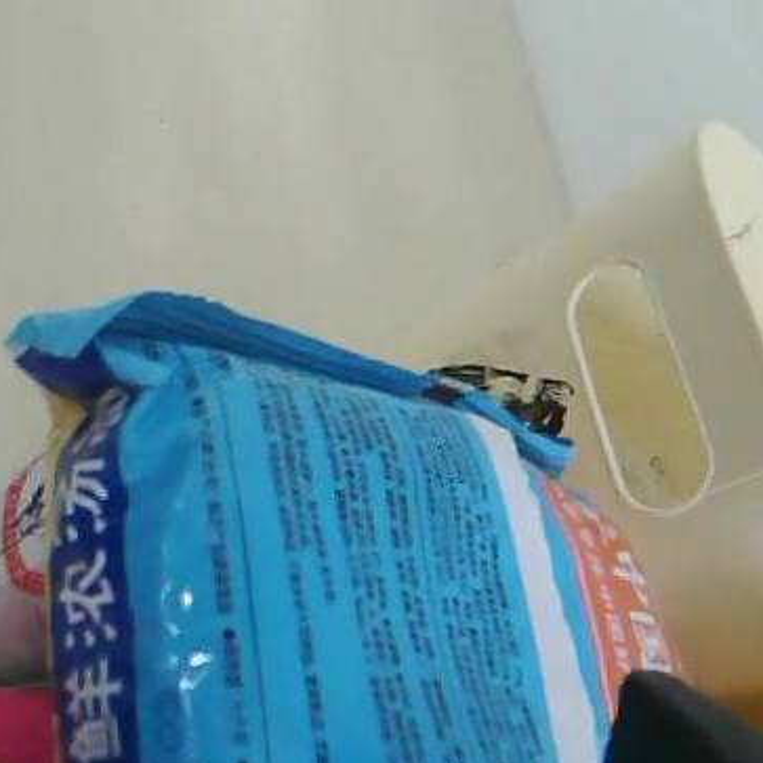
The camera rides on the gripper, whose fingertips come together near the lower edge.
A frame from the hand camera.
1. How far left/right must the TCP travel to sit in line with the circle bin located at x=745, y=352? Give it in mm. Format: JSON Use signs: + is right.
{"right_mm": 133}
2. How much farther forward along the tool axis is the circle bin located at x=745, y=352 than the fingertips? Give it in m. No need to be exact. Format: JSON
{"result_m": 0.17}
